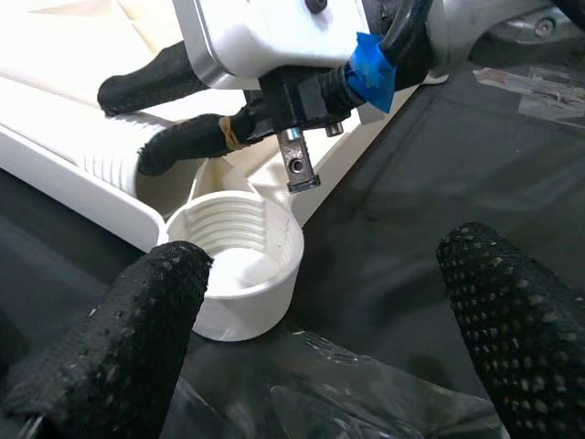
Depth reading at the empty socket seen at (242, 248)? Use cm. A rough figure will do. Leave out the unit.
20
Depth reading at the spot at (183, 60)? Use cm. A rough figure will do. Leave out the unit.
15
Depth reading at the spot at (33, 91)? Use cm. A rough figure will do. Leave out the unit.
22
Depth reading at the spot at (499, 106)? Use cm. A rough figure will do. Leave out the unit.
40
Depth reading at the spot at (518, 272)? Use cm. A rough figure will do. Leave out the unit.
7
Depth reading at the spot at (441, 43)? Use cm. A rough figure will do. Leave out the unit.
13
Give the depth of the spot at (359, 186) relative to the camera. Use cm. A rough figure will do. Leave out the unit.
28
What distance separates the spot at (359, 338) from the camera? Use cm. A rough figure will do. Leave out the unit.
19
